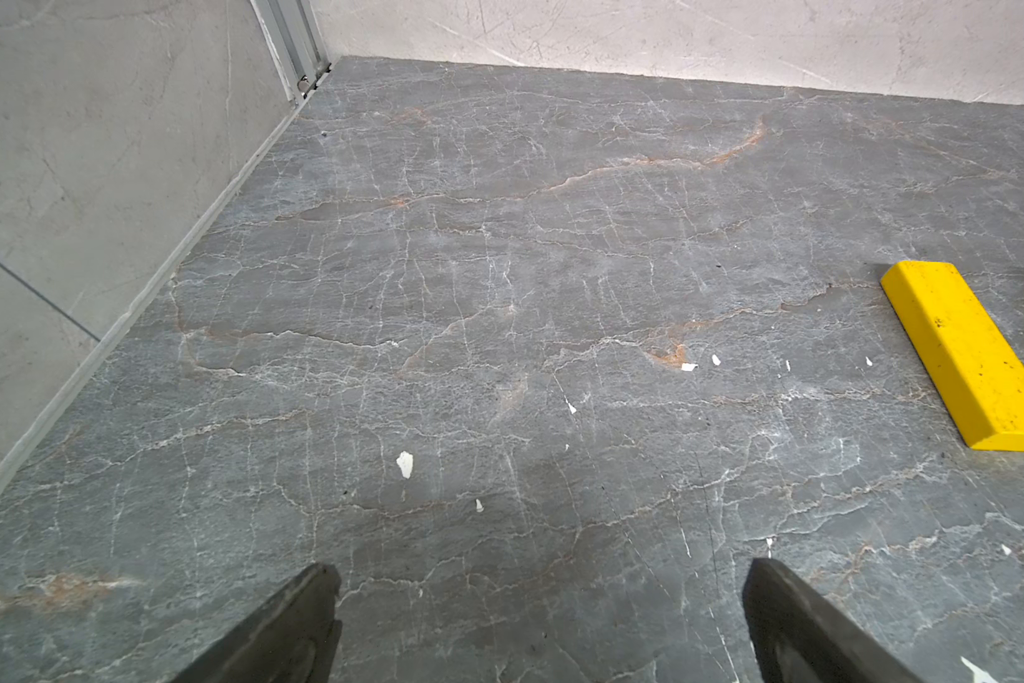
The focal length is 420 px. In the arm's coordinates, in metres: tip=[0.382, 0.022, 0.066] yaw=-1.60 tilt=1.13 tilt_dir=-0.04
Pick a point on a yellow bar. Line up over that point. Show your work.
Yellow bar: at (973, 354)
Where the gripper would land: (539, 629)
Gap right in the picture ~ 0.190 m
Gap up in the picture ~ 0.094 m
Picture right, in the arm's axes = (cos(yaw), sin(yaw)) = (cos(-1.60), sin(-1.60)) = (-0.029, -1.000)
Picture up, in the arm's axes = (-sin(yaw), cos(yaw)) = (1.000, -0.029)
Move = gap right * picture right + gap up * picture up = 0.190 * (-0.029, -1.000) + 0.094 * (1.000, -0.029) = (0.088, -0.193) m
New position = tip + move = (0.382, 0.022) + (0.088, -0.193) = (0.470, -0.171) m
Distance to move = sqrt(0.088**2 + (-0.193)**2) = 0.212 m
Lined up to begin with (within 0.02 m)? 0.212 >= 0.02, so no
